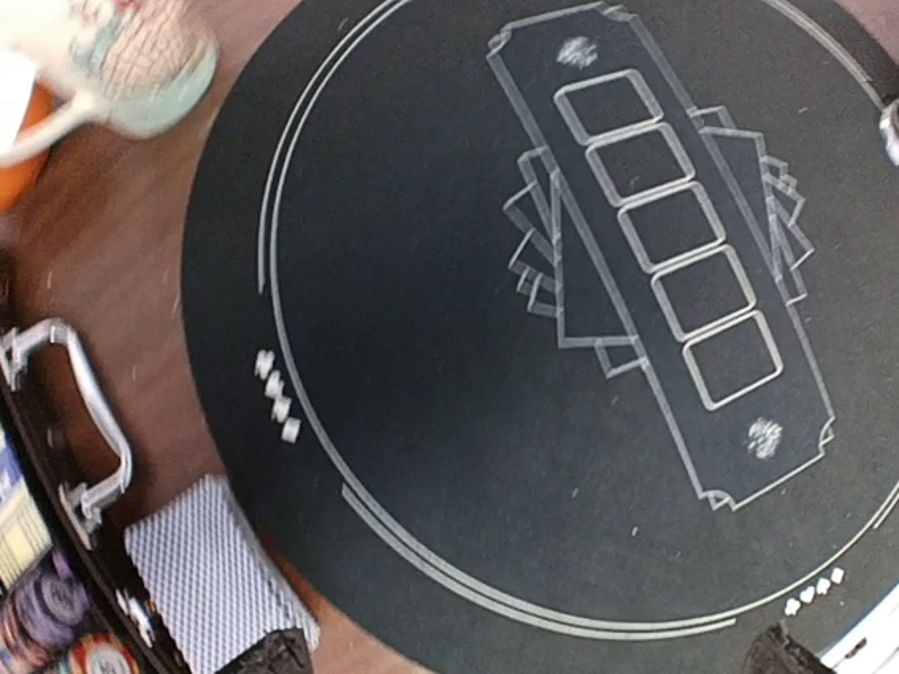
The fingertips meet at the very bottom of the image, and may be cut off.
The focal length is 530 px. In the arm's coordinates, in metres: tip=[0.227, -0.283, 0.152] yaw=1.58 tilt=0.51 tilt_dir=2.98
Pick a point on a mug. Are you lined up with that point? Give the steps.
Mug: at (129, 62)
Where the gripper would land: (500, 533)
Offset right in the picture ~ -0.175 m
Offset up in the picture ~ 0.208 m
Picture right, in the arm's axes = (cos(yaw), sin(yaw)) = (cos(1.58), sin(1.58)) = (-0.009, 1.000)
Picture up, in the arm's axes = (-sin(yaw), cos(yaw)) = (-1.000, -0.009)
Move = offset right * picture right + offset up * picture up = -0.175 * (-0.009, 1.000) + 0.208 * (-1.000, -0.009) = (-0.206, -0.177) m
New position = tip + move = (0.227, -0.283) + (-0.206, -0.177) = (0.021, -0.460) m
Length of the move = sqrt((-0.206)**2 + (-0.177)**2) = 0.272 m
Lined up (within 0.02 m)? 0.272 >= 0.02, so no
